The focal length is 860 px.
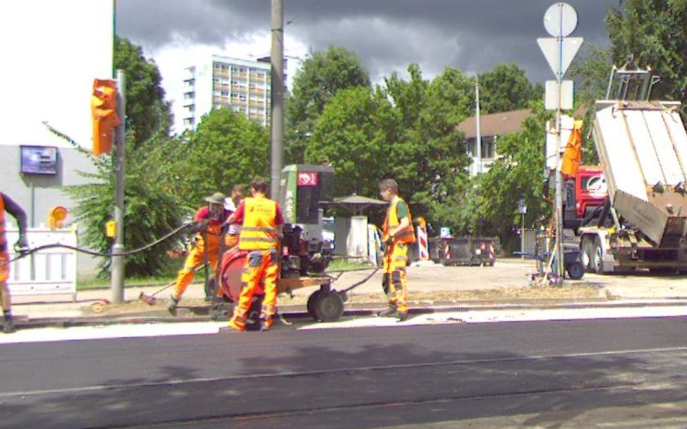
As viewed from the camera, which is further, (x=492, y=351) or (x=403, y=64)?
(x=403, y=64)

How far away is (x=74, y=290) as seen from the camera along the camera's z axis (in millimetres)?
13927

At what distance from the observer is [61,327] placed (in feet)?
33.5

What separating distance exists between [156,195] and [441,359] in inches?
377

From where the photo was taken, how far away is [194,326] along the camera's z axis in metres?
10.5

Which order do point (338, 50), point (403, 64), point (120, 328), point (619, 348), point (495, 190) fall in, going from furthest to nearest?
point (338, 50) > point (403, 64) > point (495, 190) > point (120, 328) > point (619, 348)

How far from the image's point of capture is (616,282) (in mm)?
15727

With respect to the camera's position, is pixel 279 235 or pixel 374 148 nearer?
pixel 279 235

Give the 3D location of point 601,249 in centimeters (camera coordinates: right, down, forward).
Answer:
(628, 80, 2033)

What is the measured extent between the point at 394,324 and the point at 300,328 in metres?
1.89

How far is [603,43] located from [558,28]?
2766cm

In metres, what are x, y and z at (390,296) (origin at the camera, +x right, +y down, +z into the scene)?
(0.66, 1.05, 11.61)

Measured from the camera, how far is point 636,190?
18995 mm

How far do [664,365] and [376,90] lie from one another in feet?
179

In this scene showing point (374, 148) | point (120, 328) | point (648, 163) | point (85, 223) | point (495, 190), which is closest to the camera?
point (120, 328)

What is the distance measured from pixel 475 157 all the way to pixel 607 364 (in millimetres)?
48036

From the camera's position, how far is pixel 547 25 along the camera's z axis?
1515cm

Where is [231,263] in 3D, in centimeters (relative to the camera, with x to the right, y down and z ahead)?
(-132, 56, 1080)

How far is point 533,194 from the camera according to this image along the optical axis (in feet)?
157

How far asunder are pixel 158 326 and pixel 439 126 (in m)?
54.1

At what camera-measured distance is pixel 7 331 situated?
988 cm

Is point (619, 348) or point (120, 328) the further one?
point (120, 328)

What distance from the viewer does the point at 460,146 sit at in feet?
229
